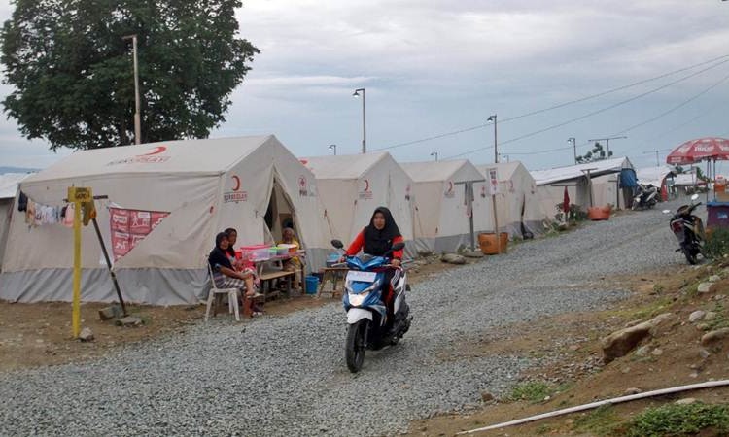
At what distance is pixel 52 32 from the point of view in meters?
26.2

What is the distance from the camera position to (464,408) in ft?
19.1

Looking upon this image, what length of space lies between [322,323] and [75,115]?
62.5 feet

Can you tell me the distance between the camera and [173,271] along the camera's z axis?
12.6 m

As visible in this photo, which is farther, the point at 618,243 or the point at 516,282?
the point at 618,243

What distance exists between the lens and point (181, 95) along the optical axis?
88.2 ft

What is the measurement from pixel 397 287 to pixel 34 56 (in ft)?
76.2

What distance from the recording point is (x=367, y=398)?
6.30 meters

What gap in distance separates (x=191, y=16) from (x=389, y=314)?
22.3 metres

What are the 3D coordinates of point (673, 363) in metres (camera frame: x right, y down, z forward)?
(2.10, 0.99, 4.96)

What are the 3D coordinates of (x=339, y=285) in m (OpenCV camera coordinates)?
(-0.50, 1.33, 14.58)

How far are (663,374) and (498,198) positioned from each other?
69.8ft

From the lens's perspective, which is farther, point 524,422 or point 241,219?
point 241,219

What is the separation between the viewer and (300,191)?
1507 centimetres

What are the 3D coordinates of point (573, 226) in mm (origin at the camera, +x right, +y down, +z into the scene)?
(8450, 333, 29375)

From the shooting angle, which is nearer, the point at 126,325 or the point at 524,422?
the point at 524,422

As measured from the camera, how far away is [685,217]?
546 inches

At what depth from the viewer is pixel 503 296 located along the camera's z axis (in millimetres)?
11602

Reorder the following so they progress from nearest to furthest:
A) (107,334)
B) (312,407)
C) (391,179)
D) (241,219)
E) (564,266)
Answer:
(312,407) → (107,334) → (241,219) → (564,266) → (391,179)

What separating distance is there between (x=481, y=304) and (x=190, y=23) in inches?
750

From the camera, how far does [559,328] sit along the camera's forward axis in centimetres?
840

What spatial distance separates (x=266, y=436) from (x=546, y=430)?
210 centimetres

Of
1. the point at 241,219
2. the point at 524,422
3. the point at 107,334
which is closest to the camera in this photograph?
the point at 524,422
